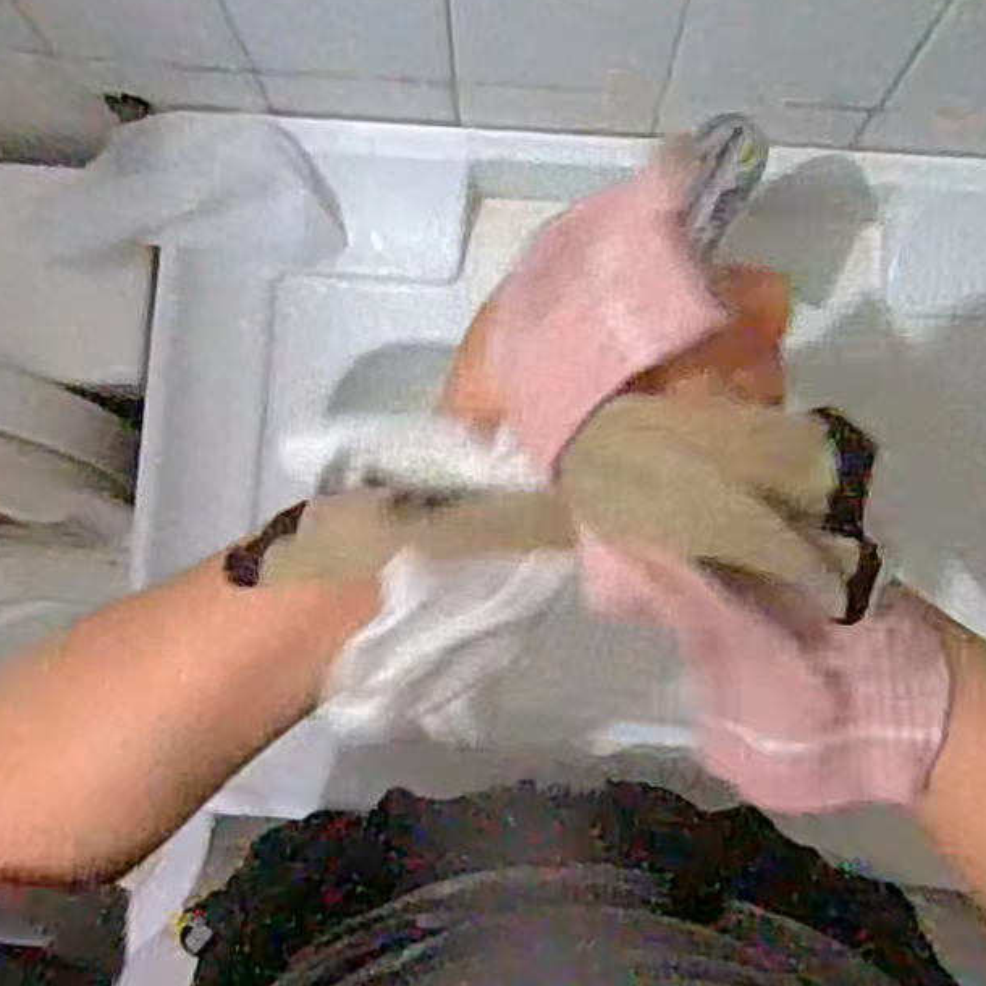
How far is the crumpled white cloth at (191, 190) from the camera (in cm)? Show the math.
Edge pixels: (34, 216), (343, 222)
Physical size ≈ 17.9 cm
Apparent size = √((343 − 34)² + (222 − 216)²) = 309 px
Focal length ≈ 1080 px
Depth = focal length × physical size ÷ apparent size = 1080 × 17.9 ÷ 309 = 62.6 cm
